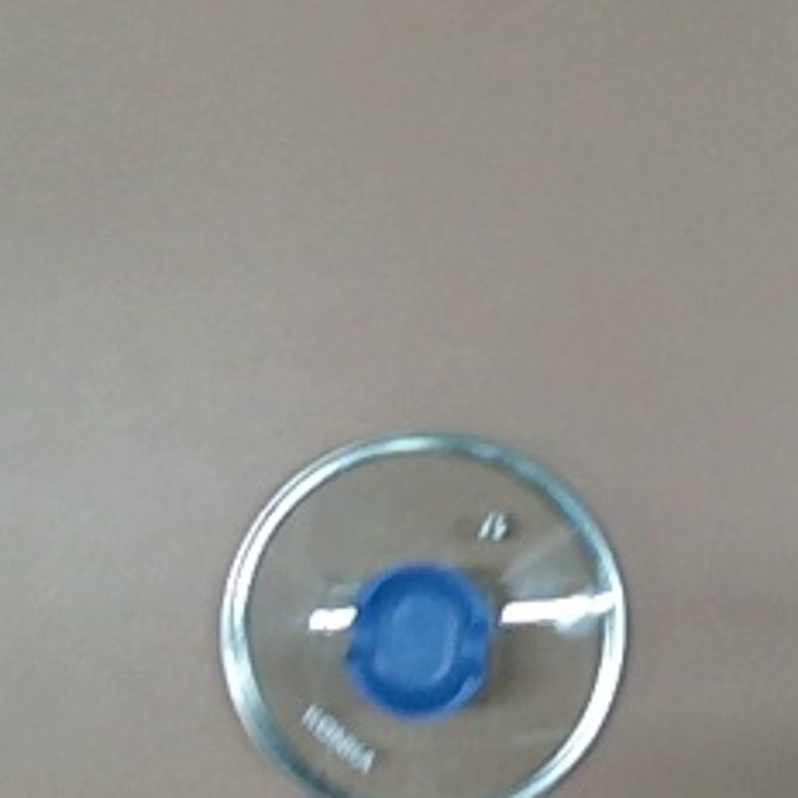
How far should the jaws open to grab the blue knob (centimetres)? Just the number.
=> 5.3
